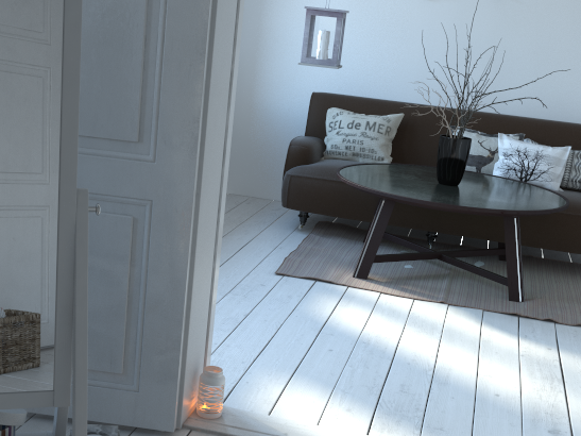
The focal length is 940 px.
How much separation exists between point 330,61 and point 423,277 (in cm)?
132

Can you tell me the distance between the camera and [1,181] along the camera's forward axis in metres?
2.17

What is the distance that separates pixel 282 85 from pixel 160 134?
4128mm

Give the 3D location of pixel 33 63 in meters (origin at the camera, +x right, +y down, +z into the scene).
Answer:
(-0.59, -0.35, 2.17)

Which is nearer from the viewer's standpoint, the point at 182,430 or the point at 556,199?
the point at 182,430

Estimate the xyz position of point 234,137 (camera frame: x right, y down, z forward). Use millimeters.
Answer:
(-417, -588, 6986)

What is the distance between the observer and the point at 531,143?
6179 mm

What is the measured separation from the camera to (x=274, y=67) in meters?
6.83

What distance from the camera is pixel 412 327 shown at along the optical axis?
14.5ft

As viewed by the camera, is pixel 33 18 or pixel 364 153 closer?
pixel 33 18

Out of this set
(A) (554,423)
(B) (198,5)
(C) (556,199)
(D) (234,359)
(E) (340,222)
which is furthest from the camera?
(E) (340,222)

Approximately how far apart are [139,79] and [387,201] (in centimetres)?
258

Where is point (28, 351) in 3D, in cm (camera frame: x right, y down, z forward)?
(-64, 32, 225)

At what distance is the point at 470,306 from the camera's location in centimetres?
483

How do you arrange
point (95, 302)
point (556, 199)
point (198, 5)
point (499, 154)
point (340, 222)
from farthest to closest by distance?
1. point (340, 222)
2. point (499, 154)
3. point (556, 199)
4. point (95, 302)
5. point (198, 5)

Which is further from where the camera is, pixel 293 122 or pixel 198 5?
pixel 293 122

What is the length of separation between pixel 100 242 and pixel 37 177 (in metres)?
0.68

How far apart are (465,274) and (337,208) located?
92 cm

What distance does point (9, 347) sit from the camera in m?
2.23

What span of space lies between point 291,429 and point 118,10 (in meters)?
1.45

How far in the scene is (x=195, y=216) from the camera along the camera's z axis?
9.55ft

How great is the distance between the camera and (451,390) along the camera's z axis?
145 inches

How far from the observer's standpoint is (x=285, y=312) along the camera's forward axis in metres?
4.41
